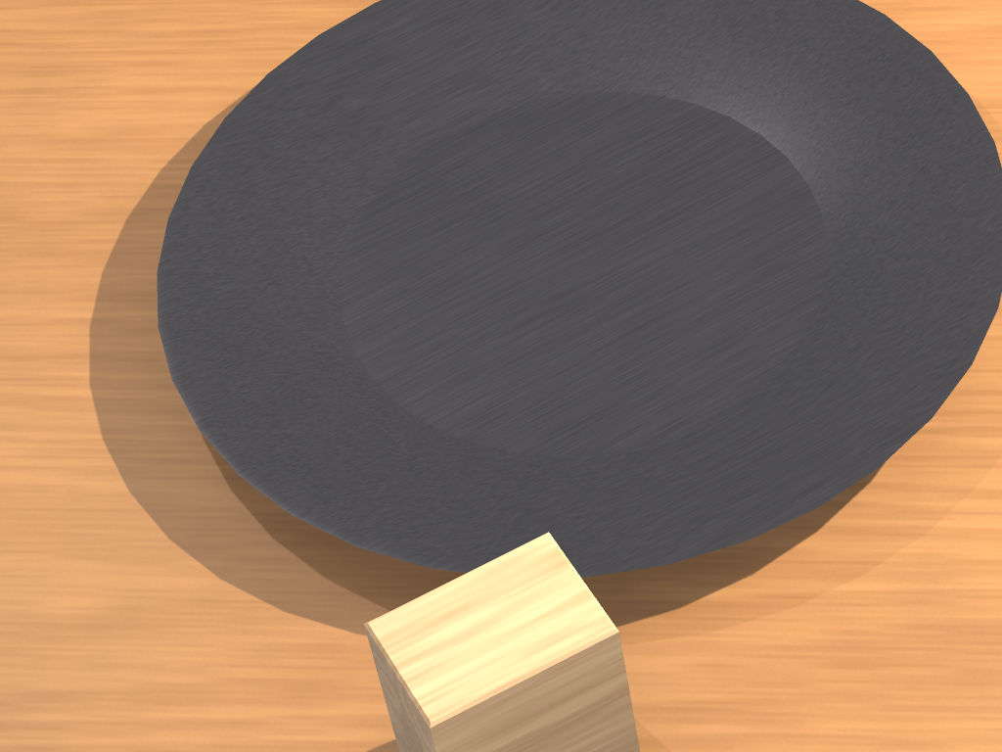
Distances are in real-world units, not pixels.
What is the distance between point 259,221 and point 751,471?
190 millimetres

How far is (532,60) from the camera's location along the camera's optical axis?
40.56 inches

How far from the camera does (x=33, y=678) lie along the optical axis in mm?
902

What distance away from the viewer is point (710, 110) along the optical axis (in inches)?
39.78

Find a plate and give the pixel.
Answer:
(581,272)

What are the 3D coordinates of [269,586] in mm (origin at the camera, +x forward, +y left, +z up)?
(913, 67, -61)

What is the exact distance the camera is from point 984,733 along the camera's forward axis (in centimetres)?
84.8

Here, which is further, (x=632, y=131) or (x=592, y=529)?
(x=632, y=131)

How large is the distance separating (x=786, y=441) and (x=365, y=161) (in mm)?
185

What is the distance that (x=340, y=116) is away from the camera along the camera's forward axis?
3.347 ft

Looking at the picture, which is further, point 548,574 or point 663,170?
point 663,170

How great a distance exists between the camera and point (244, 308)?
969 millimetres

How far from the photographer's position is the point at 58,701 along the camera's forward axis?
0.896 meters

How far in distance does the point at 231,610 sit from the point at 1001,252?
0.826 ft

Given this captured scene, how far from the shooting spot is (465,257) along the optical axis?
3.223 ft

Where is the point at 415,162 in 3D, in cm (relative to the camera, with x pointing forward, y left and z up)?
(101.3, 2.8, 6.9)

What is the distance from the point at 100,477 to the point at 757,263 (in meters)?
0.211

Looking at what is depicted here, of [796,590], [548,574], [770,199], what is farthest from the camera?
[770,199]
